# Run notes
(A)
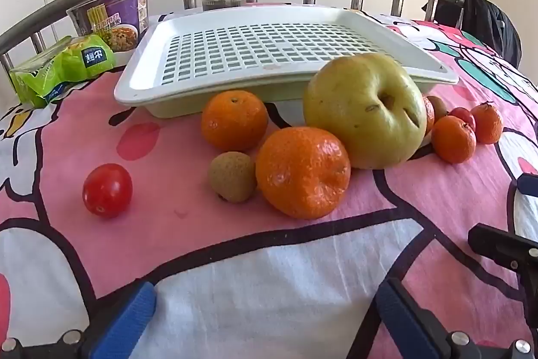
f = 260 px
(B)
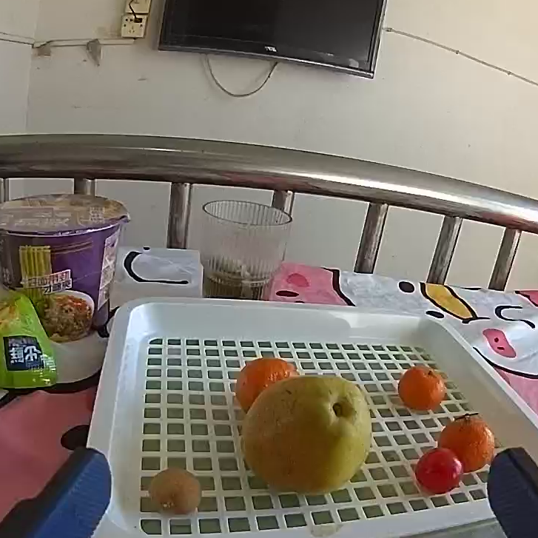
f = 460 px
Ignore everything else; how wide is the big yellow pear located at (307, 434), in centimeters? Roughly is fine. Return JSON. {"answer_cm": 7}
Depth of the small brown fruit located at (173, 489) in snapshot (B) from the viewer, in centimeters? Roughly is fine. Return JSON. {"answer_cm": 21}
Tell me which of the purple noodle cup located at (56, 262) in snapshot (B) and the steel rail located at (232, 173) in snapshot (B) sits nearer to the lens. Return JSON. {"answer": "purple noodle cup"}
